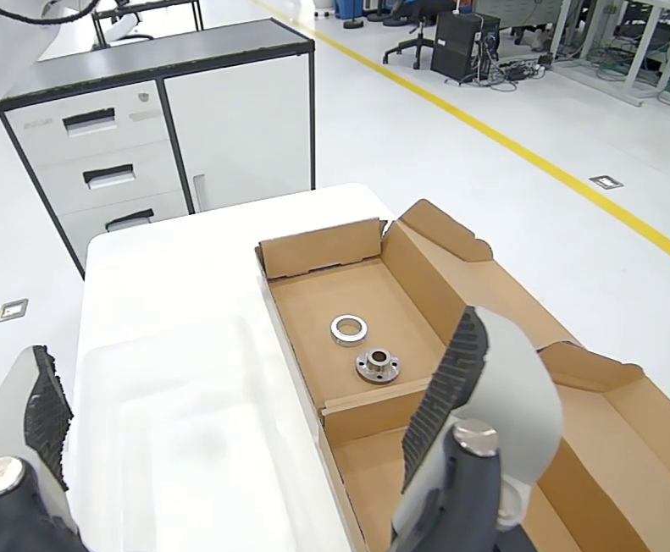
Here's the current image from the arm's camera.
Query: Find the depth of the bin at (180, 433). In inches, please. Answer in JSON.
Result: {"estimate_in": 17.8}
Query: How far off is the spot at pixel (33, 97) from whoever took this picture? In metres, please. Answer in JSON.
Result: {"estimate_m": 0.842}
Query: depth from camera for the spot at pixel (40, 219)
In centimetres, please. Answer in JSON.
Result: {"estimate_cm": 207.9}
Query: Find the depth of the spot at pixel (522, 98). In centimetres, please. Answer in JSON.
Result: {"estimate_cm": 322.8}
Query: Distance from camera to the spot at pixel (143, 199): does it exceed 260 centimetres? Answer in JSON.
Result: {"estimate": false}
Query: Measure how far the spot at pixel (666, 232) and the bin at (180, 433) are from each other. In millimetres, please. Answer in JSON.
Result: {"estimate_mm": 2292}
